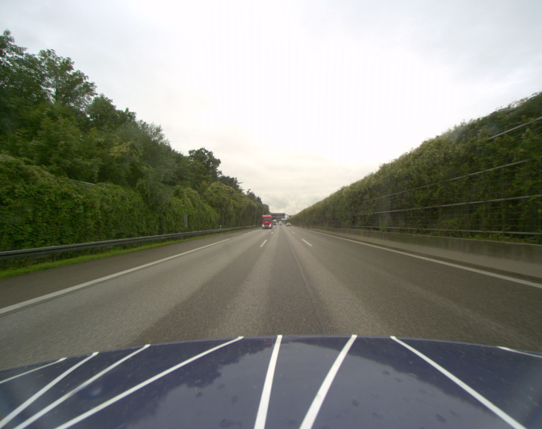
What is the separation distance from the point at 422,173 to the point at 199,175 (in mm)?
42365

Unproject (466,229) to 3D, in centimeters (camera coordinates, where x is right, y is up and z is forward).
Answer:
(739, -57, 795)

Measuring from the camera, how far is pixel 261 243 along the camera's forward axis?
17.9 metres

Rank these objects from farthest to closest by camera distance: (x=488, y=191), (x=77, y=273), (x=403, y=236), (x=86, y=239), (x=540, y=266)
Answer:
1. (x=86, y=239)
2. (x=403, y=236)
3. (x=77, y=273)
4. (x=488, y=191)
5. (x=540, y=266)

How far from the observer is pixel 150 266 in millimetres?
9277

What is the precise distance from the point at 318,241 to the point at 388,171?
25.1ft

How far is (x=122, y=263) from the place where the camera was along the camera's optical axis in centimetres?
1007

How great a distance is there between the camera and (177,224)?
942 inches

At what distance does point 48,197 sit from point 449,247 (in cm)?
1770

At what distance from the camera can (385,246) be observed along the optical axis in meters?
12.1

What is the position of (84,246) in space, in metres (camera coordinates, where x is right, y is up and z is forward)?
(-8.87, -1.56, 10.88)

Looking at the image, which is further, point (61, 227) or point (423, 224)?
point (61, 227)

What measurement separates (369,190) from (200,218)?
74.3ft

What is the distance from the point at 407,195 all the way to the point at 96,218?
17738mm

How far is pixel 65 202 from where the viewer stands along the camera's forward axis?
12106 mm

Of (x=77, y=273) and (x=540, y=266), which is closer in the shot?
(x=540, y=266)

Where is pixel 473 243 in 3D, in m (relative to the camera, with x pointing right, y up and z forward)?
(6.72, -0.97, 6.94)

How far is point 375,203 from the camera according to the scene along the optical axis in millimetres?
15881

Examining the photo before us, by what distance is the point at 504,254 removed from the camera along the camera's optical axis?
5700 millimetres

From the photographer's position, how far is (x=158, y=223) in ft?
68.5

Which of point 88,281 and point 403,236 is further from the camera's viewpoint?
point 403,236

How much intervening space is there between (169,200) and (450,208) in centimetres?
2182

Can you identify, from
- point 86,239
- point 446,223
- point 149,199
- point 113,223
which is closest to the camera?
point 446,223
